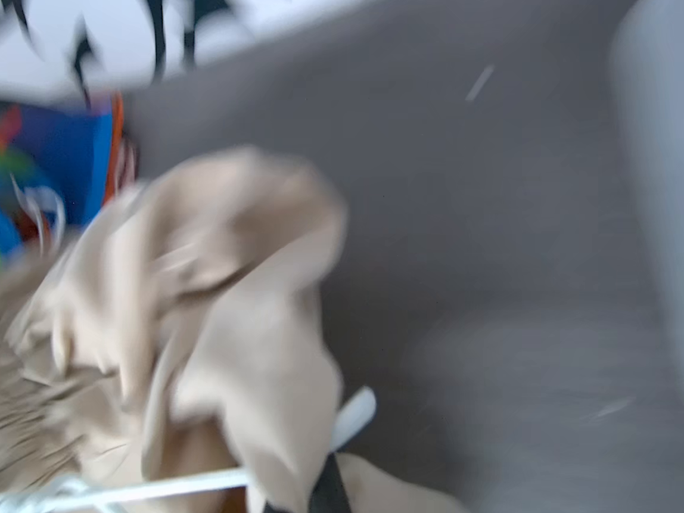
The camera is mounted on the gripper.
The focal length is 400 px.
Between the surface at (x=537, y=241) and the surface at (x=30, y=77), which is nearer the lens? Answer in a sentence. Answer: Between the surface at (x=537, y=241) and the surface at (x=30, y=77), the nearer to the camera turns out to be the surface at (x=537, y=241).
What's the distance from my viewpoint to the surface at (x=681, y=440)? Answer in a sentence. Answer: In camera coordinates, the surface at (x=681, y=440) has a depth of 229 millimeters.
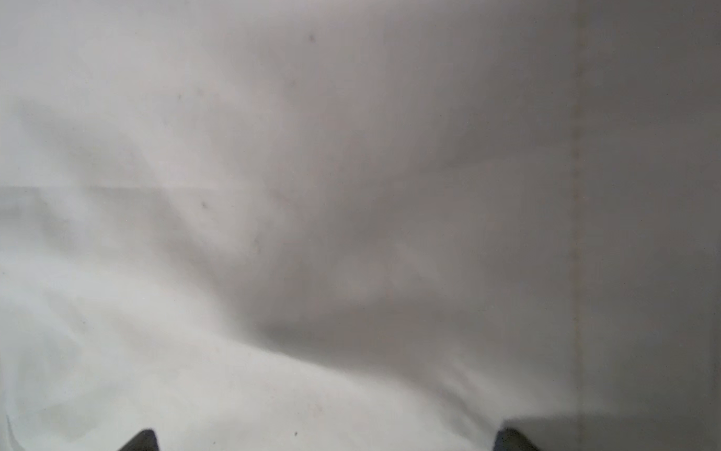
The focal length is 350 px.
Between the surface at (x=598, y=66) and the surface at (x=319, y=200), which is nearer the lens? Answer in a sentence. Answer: Between the surface at (x=598, y=66) and the surface at (x=319, y=200), the nearer to the camera turns out to be the surface at (x=598, y=66).
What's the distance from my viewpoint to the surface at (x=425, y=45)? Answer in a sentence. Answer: In camera coordinates, the surface at (x=425, y=45) has a depth of 82 millimeters.
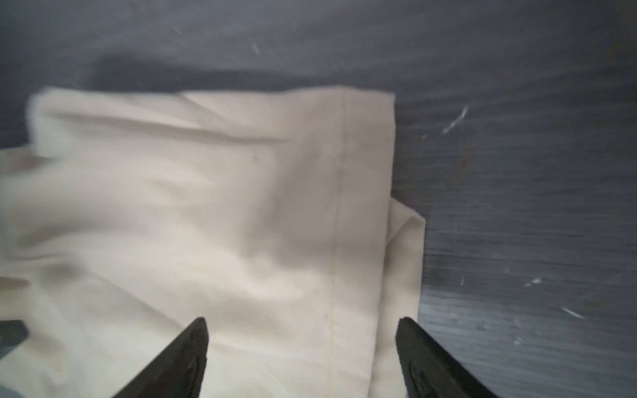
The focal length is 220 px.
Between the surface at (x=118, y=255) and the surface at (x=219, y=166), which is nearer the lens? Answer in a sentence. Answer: Between the surface at (x=118, y=255) and the surface at (x=219, y=166), the nearer to the camera turns out to be the surface at (x=219, y=166).
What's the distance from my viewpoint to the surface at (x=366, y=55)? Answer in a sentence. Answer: In camera coordinates, the surface at (x=366, y=55) has a depth of 97 millimeters.
